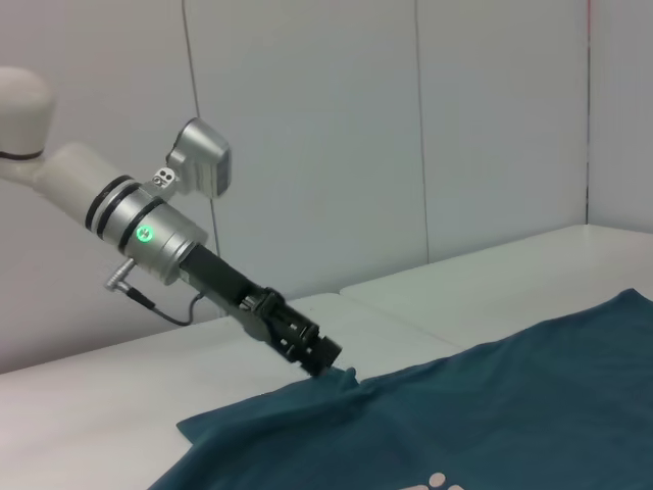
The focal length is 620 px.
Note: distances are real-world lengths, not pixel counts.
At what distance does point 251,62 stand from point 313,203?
0.767 feet

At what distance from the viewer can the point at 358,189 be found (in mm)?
1017

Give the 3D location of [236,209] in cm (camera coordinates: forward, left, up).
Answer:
(93.6, 14.6, 5.7)

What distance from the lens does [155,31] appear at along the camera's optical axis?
82.9cm

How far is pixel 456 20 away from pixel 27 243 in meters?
0.726

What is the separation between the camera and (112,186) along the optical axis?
1.816 feet

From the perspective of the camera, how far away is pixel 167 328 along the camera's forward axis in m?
0.923

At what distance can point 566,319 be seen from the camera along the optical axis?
78.5 centimetres

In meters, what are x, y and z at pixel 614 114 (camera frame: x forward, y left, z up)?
(1.125, -0.508, 0.239)

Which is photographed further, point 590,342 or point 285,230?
point 285,230

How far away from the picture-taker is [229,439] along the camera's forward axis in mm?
558

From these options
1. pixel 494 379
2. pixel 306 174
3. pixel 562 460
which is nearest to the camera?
pixel 562 460

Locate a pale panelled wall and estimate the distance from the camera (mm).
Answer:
(409, 123), 1025 mm

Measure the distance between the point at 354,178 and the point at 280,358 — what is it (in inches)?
14.23

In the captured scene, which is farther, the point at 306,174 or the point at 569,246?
the point at 569,246

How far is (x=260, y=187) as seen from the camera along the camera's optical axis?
37.13 inches

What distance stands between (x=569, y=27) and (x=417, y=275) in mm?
518

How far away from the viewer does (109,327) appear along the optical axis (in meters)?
0.885
